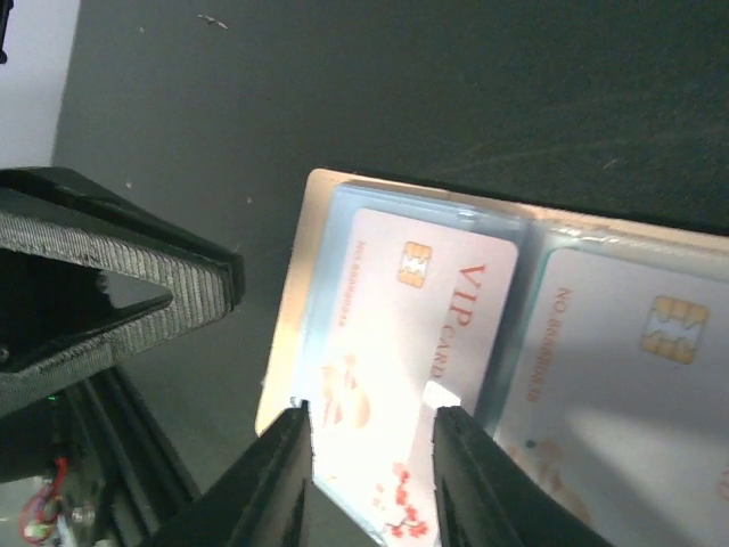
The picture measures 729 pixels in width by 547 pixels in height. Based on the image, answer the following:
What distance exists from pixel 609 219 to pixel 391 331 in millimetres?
63

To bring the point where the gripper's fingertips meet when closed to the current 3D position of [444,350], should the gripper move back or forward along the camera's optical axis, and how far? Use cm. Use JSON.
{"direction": "forward", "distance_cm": 2.1}

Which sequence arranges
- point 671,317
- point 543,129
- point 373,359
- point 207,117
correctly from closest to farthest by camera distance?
point 671,317 → point 543,129 → point 373,359 → point 207,117

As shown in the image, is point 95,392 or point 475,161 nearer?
point 475,161

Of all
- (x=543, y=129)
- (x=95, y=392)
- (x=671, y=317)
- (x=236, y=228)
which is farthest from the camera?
(x=95, y=392)

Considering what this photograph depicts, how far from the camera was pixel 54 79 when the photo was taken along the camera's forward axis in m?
0.505

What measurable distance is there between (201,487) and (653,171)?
0.713 feet

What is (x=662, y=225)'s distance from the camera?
0.091 meters

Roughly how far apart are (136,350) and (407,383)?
3.02 inches

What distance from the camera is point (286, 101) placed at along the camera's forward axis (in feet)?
0.614

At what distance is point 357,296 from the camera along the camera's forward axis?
5.51 inches

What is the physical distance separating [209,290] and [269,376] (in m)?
0.060

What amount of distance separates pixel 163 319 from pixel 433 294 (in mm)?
75

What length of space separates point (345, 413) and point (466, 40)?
0.384ft

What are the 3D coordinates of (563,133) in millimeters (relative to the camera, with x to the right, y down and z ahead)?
(49, -34, 107)

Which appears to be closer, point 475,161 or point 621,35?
point 621,35

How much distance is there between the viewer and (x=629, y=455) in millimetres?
87

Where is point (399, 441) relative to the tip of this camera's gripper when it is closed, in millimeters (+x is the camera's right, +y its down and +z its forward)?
(8, 13, 29)

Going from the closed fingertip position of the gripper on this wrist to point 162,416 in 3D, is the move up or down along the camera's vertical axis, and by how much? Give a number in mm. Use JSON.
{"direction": "down", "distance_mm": 45}

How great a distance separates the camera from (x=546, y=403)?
3.89 inches

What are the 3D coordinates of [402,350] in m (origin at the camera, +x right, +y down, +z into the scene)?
(0.012, 0.021, 0.126)

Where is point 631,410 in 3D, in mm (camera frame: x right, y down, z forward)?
(54, 27, 88)

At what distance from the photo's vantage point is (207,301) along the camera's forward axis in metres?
0.124

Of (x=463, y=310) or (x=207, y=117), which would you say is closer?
(x=463, y=310)

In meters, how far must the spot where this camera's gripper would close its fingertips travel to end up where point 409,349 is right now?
0.033

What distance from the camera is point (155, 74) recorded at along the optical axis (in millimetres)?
291

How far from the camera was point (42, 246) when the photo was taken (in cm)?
11.3
